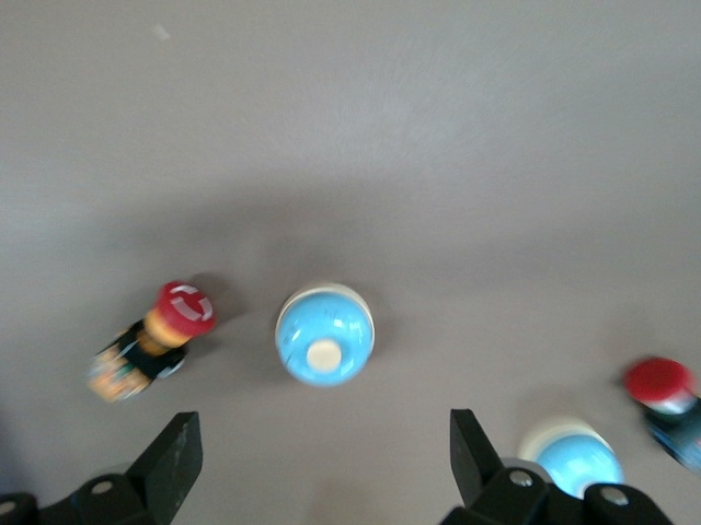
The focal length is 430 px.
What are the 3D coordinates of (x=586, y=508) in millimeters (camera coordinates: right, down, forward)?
(54, 56, 97)

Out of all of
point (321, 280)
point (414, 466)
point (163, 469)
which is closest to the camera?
point (163, 469)

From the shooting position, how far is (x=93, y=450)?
0.300 m

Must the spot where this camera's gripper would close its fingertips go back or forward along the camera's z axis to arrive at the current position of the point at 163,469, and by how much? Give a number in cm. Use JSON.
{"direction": "back", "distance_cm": 4.5}

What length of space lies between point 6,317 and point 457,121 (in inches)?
12.48

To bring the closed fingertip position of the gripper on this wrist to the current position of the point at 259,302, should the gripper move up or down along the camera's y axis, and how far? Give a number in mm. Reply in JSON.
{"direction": "up", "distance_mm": 34}

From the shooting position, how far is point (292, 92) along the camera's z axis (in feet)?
0.826

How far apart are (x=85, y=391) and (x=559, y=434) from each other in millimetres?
332

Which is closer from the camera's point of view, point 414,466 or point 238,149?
point 238,149

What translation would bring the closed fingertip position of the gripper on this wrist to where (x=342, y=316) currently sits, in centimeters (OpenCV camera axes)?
(0.5, -2.9, 8.5)

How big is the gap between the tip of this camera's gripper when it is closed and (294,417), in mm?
149

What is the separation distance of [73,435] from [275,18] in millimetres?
310

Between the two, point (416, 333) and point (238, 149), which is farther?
point (416, 333)

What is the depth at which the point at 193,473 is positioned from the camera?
14.1 cm

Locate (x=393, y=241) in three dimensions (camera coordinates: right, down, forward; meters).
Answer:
(0.026, -0.015, 0.275)

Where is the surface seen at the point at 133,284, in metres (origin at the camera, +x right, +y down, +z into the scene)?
(-0.143, 0.013, 0.275)

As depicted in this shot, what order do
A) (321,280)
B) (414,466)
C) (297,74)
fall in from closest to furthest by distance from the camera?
(297,74) → (321,280) → (414,466)

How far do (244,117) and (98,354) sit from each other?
0.187 meters

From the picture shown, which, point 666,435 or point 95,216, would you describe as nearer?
point 95,216

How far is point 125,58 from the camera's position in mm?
244

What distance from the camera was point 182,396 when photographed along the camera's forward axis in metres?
0.294

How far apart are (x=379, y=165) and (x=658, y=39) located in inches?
7.20

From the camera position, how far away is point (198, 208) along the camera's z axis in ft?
0.870

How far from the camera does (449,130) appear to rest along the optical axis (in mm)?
260

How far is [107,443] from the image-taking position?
0.299 m

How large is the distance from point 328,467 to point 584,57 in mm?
323

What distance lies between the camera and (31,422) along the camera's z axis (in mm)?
293
